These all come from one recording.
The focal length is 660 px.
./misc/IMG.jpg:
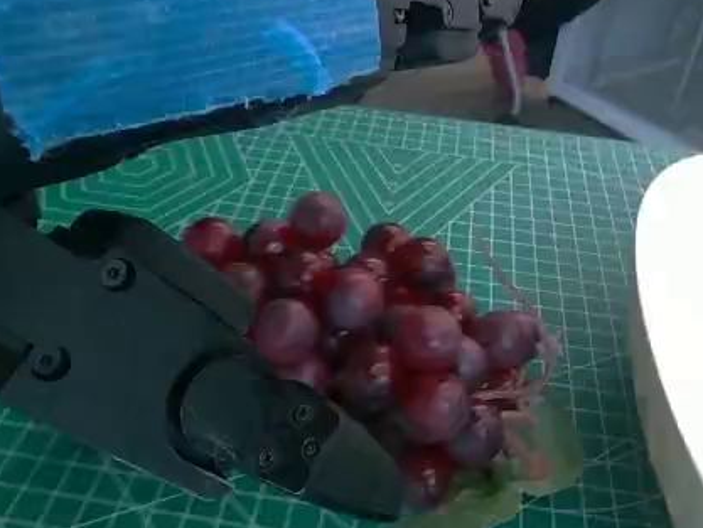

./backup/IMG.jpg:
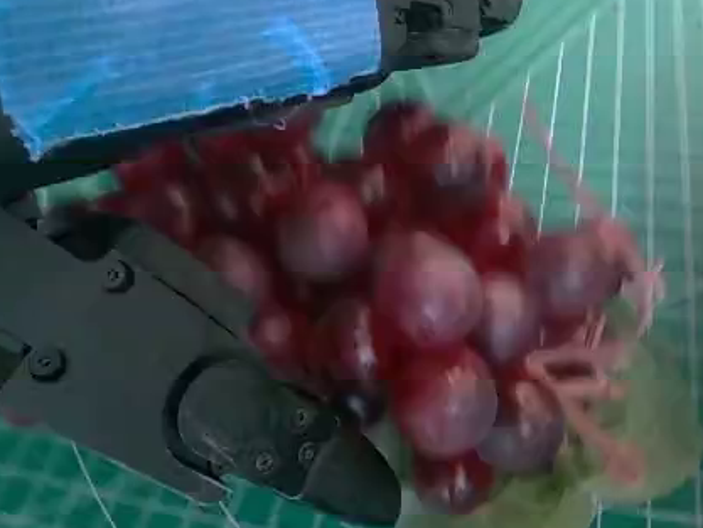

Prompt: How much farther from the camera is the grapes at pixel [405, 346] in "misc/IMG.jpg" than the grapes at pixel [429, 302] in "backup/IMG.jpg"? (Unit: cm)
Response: 7.4

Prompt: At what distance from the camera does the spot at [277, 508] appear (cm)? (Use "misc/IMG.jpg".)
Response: 20.1

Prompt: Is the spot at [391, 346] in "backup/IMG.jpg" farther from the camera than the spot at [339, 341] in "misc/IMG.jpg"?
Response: No.

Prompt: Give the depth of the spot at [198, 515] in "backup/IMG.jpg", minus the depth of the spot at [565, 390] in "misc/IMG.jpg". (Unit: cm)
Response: -8.5

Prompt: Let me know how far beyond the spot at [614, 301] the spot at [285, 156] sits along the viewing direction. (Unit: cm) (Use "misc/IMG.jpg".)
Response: 7.9

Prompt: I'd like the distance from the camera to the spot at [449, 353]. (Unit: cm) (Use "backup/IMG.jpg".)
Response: 11.0

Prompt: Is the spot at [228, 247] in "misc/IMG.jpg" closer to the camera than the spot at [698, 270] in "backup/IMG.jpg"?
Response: No.

